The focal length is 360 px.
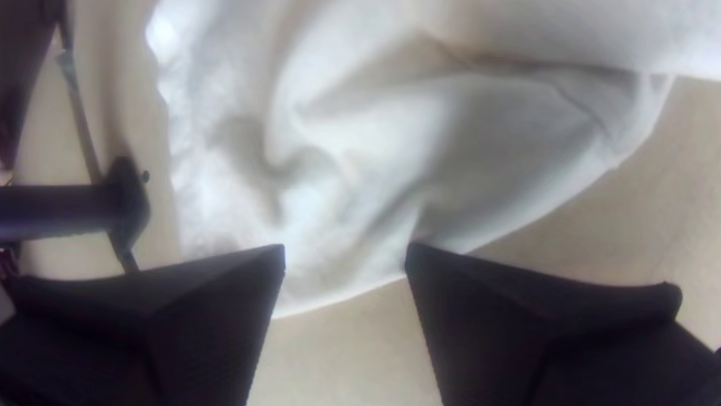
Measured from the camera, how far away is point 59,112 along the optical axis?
19.3 cm

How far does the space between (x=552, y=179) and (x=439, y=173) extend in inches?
1.29

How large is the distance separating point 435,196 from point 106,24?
22.0 centimetres

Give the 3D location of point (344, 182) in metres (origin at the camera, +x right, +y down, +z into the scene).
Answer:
(-0.005, -0.006, 0.109)

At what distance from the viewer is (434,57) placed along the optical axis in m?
0.093

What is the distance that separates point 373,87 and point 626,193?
84 mm

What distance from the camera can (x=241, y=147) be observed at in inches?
4.81

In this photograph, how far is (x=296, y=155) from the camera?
11.3 centimetres

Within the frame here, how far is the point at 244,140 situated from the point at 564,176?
10.4 centimetres

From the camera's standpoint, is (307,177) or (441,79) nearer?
(441,79)

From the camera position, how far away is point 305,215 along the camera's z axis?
11.7 cm

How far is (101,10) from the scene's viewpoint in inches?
6.44

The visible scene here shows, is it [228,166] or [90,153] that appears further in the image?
[90,153]

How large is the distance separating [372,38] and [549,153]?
0.060 metres

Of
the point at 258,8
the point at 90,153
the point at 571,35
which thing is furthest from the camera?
the point at 90,153

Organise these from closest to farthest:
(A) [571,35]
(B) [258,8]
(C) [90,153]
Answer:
(A) [571,35]
(B) [258,8]
(C) [90,153]

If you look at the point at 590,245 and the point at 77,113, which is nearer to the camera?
the point at 590,245

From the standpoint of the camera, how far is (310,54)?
102 millimetres

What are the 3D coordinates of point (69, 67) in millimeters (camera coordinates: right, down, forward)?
(-216, -93, 183)

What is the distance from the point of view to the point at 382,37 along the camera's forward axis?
9.4 centimetres

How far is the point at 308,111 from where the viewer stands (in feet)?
0.345

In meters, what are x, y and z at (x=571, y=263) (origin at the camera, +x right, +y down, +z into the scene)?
(0.065, 0.020, 0.095)

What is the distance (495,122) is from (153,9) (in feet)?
0.561
